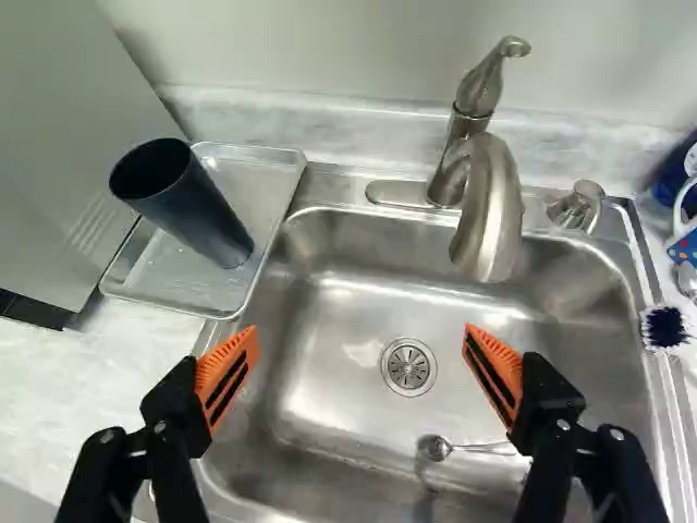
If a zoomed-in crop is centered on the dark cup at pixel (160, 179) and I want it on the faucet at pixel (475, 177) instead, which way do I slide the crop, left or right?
right
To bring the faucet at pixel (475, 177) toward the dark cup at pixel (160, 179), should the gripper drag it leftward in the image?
yes
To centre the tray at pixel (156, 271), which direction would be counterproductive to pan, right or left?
right
